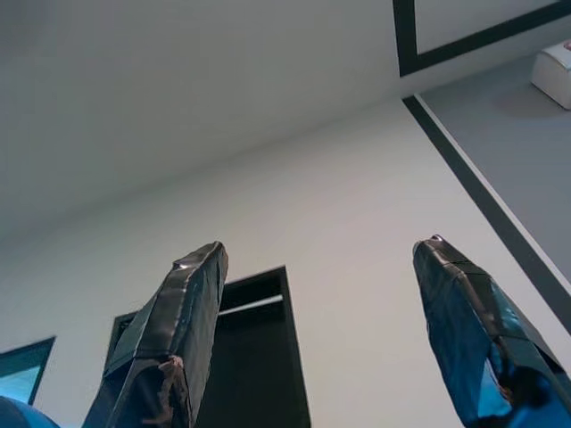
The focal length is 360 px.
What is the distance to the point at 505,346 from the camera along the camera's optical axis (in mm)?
63

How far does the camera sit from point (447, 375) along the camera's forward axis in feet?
0.27

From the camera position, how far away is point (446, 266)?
0.277ft

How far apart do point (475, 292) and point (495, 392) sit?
1.9 cm

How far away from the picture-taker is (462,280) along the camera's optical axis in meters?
0.08

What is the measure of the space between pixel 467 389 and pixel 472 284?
21mm

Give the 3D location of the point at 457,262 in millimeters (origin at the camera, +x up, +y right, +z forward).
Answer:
(-12, 41, 84)

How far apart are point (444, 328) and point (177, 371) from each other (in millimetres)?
60

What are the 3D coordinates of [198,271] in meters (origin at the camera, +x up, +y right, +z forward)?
(-0.014, -0.021, 0.085)

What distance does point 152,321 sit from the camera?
0.233ft

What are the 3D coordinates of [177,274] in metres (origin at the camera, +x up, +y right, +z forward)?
(-0.015, -0.026, 0.084)

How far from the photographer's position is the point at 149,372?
0.206 feet

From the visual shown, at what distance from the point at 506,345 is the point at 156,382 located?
0.206ft

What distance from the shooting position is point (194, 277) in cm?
8.3

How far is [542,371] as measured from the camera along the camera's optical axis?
0.200 ft

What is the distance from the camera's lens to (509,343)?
64 millimetres
